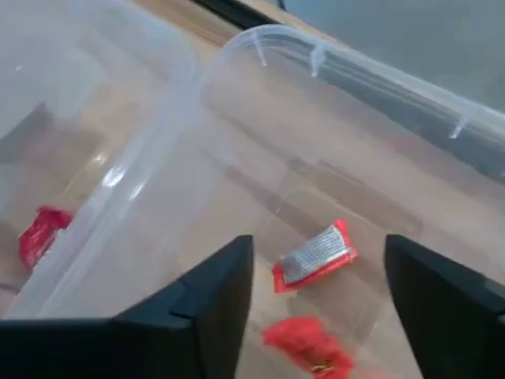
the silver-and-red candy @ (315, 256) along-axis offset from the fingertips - 171 millimeters
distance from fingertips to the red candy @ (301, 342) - 206 millimeters
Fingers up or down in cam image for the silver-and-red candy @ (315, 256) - down
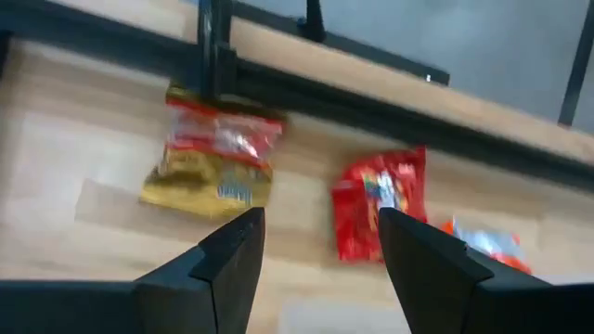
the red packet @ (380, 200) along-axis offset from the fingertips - 80 millimeters
